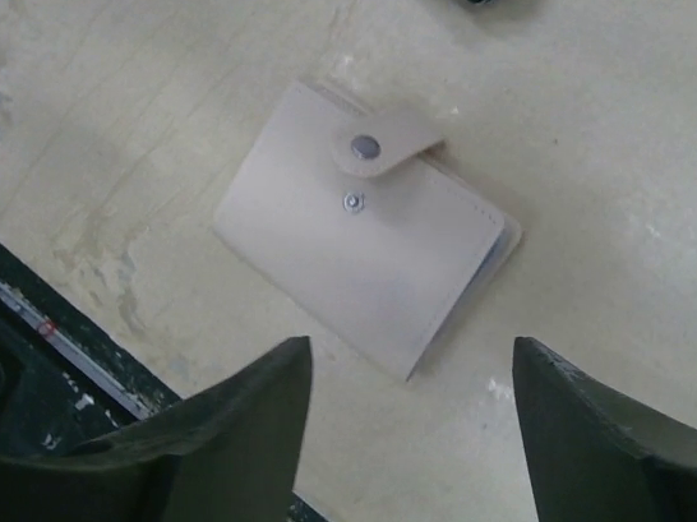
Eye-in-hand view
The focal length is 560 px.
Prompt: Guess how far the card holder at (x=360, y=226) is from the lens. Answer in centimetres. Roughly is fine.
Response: 22 centimetres

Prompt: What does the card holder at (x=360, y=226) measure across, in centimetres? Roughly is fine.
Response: 10 centimetres

